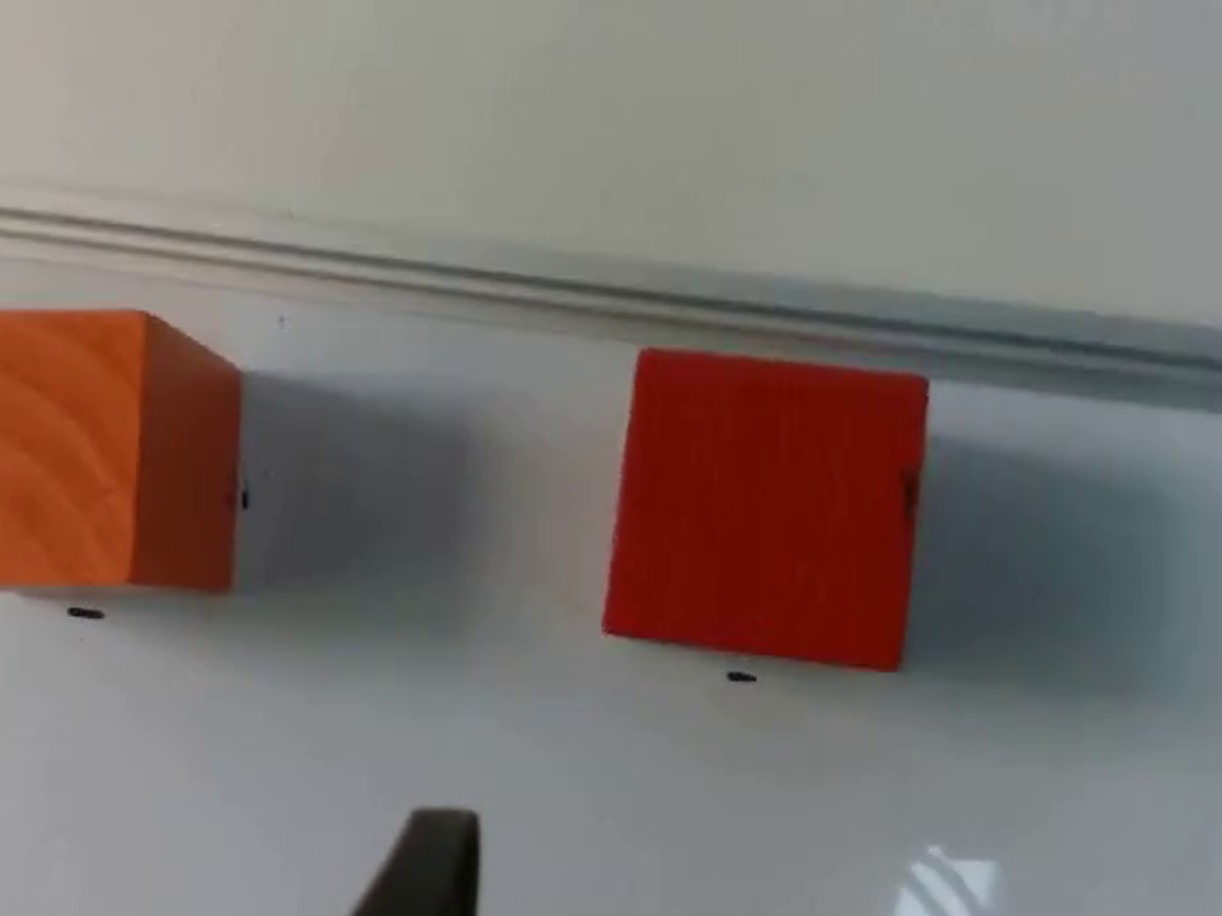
[INFO] the red cube at (770, 507) physical width (cm): 5
[INFO] 3D distance between the red cube at (770, 507) and the orange cube at (48, 451) (cm): 12
